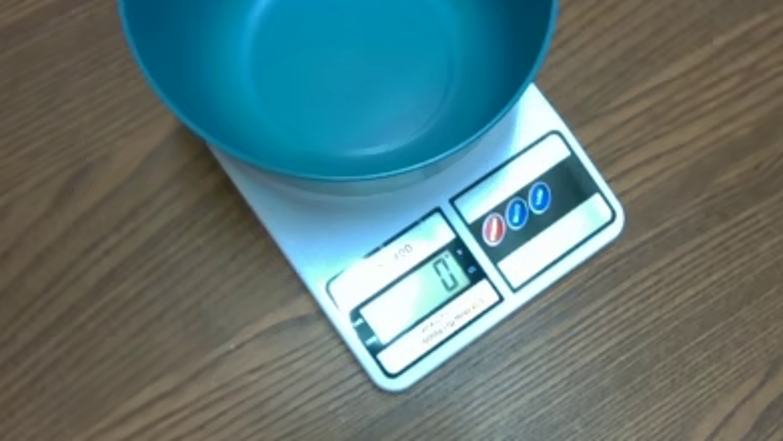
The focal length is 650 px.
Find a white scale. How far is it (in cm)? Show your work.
Position in the image: (427, 255)
Edges: (301, 276), (550, 104)
Apparent size = sqrt((550 - 301)^2 + (276 - 104)^2) = 303 px
Physical size: about 15.1 cm
Depth = focal length * physical size / apparent size = 650 * 15.1 / 303 = 32.4 cm
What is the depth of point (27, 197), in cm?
32.5
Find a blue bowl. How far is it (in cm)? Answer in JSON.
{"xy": [339, 63], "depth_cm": 30.8}
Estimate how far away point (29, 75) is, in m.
0.336
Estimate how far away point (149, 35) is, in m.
0.246
